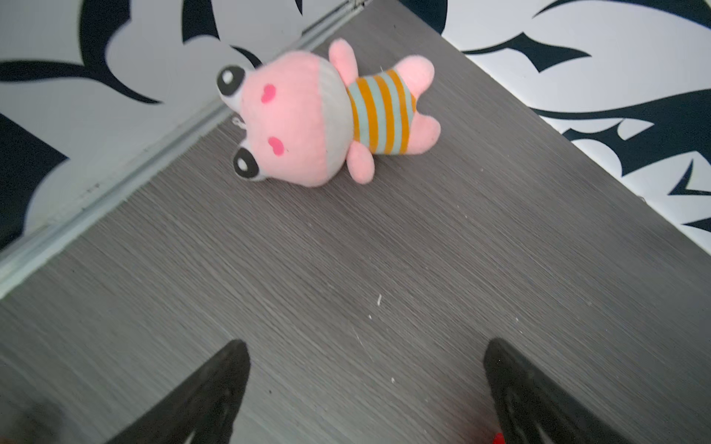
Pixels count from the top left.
the spot at 235,292 depth from viewpoint ... 8.9 in
estimated depth of the spot at 317,305 ... 9.3 in
the spot at 412,111 distance from lens ... 10.1 in
distance from the spot at 380,239 to the spot at 466,181 ... 5.7 in
the spot at 380,239 z distance from camera ... 10.7 in
